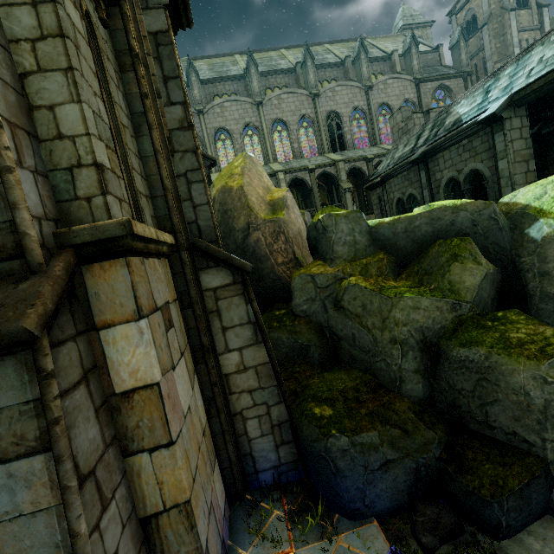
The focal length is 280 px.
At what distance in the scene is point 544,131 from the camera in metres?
18.1

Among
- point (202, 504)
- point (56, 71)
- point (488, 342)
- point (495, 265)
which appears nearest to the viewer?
point (56, 71)

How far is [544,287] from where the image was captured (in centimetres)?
427

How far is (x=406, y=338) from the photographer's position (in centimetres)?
431

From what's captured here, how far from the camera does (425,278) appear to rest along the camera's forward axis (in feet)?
16.5

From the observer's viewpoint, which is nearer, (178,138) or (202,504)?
(202,504)

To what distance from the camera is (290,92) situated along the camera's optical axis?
28.9 m

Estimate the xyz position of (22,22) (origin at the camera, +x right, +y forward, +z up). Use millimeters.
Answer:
(-2193, 2383, 2185)

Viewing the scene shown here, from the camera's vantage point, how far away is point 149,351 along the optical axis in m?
2.61

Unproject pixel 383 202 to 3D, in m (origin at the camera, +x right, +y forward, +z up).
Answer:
(6.66, 17.27, 4.67)

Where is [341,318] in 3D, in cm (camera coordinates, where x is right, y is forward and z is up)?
(128, 548, -81)

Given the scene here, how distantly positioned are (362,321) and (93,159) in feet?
14.4

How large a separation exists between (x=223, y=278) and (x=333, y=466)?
121 inches

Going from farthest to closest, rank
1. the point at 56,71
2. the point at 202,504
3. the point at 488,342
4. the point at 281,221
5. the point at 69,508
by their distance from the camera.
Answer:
the point at 281,221, the point at 488,342, the point at 202,504, the point at 56,71, the point at 69,508

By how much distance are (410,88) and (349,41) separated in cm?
1372

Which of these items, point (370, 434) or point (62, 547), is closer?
point (62, 547)

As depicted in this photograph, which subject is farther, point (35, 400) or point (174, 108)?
point (174, 108)

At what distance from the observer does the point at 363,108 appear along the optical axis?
30109 mm

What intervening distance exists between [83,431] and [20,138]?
2.40m

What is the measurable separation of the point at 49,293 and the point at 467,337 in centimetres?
479

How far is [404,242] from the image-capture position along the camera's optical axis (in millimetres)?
5559

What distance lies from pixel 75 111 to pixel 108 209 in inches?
35.1

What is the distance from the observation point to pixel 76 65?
249 cm
